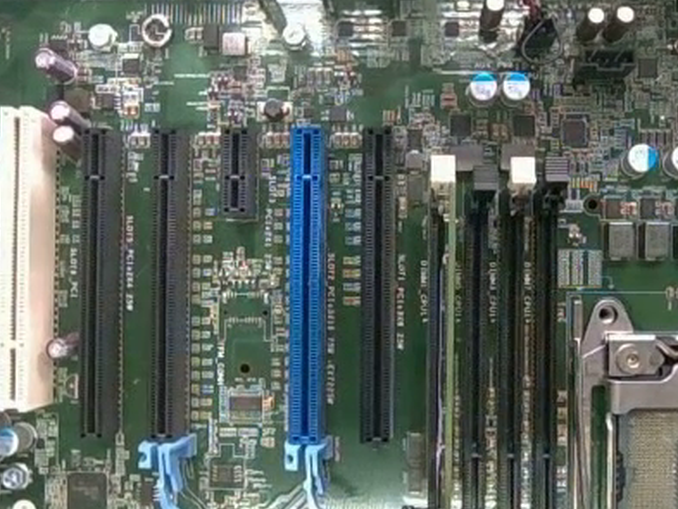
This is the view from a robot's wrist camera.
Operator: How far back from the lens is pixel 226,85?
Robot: 21.1 cm
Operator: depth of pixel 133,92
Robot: 21.4 cm
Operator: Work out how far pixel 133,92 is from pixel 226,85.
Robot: 2.8 cm
